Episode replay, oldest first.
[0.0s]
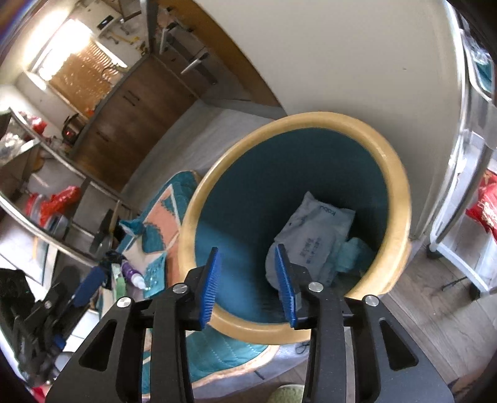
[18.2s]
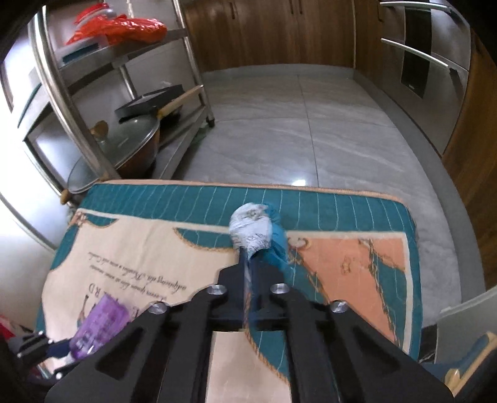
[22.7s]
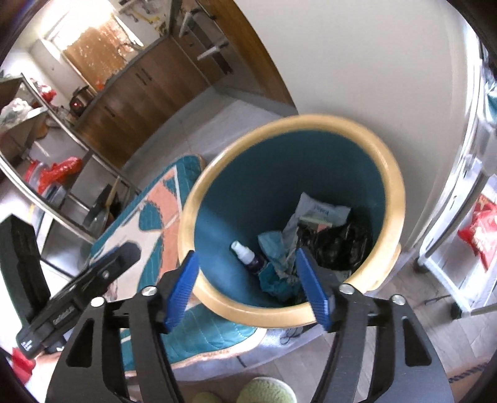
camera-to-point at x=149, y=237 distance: 33.0cm
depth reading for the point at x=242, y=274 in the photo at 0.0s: 27.9cm
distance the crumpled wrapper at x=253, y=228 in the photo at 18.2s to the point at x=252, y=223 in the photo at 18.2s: 0.7cm
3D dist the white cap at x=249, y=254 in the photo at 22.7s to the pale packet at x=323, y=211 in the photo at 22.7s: 15.4cm
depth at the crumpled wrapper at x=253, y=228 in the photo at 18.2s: 13.5cm
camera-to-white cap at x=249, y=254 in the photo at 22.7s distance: 29.7cm
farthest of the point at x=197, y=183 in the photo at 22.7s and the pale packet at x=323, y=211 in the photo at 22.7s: the pale packet at x=323, y=211 in the photo at 22.7s
